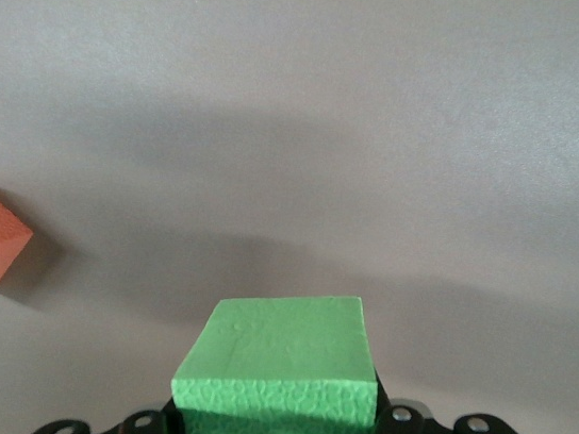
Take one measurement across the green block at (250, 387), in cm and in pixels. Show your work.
True size ~ 5.9 cm
Edges: (171, 387), (376, 387)
Size in the image = 376 - 171 = 205 px
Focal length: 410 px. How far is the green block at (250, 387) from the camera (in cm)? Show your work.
Depth = focal length * true size / size in the image = 410 * 5.9 / 205 = 11.8 cm
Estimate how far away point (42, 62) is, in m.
0.26
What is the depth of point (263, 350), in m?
0.13
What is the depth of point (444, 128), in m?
0.24
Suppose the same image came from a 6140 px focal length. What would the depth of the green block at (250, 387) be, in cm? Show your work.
Depth = focal length * true size / size in the image = 6140 * 5.9 / 205 = 176.7 cm
